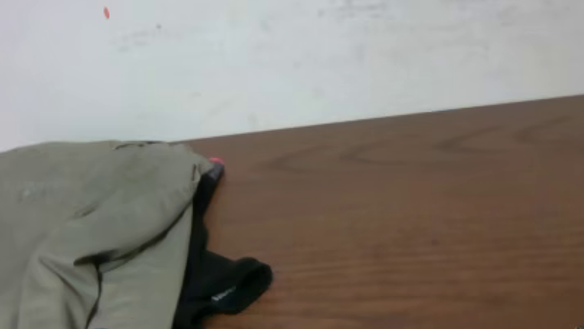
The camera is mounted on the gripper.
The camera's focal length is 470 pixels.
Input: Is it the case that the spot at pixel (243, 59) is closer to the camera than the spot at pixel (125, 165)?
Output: nope
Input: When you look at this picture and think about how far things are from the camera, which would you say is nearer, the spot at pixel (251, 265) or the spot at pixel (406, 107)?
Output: The spot at pixel (251, 265) is closest.
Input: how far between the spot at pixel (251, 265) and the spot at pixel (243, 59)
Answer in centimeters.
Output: I'd say 31.0 centimetres.
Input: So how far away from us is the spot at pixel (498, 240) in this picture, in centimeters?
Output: I'd estimate 36.6 centimetres.
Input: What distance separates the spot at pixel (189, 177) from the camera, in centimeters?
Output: 45.4 centimetres or so.
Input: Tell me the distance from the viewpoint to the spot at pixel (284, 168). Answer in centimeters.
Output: 52.6 centimetres from the camera.
